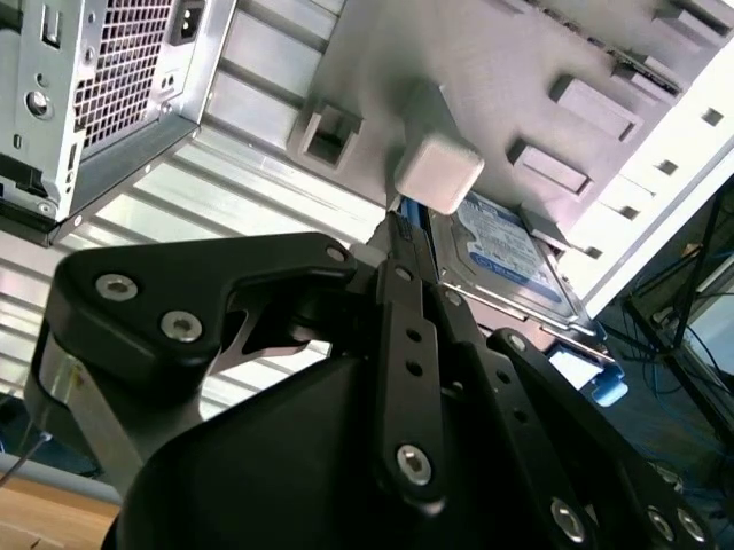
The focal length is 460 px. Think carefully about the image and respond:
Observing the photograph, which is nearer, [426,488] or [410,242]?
[426,488]

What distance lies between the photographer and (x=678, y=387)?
1505 millimetres

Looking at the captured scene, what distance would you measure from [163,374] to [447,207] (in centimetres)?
14.6

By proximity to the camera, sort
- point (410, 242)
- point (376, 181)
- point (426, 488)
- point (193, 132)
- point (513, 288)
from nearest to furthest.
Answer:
point (426, 488), point (410, 242), point (513, 288), point (193, 132), point (376, 181)

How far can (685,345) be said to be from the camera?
122.4cm

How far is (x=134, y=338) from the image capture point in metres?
0.068

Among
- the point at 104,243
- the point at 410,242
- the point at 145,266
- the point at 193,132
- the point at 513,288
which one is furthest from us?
the point at 104,243

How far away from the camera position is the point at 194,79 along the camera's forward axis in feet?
0.963

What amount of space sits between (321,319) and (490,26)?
0.813 feet

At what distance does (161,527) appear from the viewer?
50 millimetres

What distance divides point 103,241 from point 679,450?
2049 millimetres

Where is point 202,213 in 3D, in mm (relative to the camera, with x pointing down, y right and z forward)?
(-47, -129, 358)

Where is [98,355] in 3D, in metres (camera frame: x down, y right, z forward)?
(0.013, -0.042, 0.071)

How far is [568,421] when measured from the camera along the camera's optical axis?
0.319ft

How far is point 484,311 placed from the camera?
0.205m

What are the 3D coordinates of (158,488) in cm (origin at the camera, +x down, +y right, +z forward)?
(2.6, -2.5, 5.4)

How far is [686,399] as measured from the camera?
5.040ft

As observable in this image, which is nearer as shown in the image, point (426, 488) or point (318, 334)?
point (426, 488)

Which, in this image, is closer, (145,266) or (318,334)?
(145,266)

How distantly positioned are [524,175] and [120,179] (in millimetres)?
257

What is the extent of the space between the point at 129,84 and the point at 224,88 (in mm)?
96

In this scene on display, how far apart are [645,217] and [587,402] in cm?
29.9

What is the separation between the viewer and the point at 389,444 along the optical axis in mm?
65
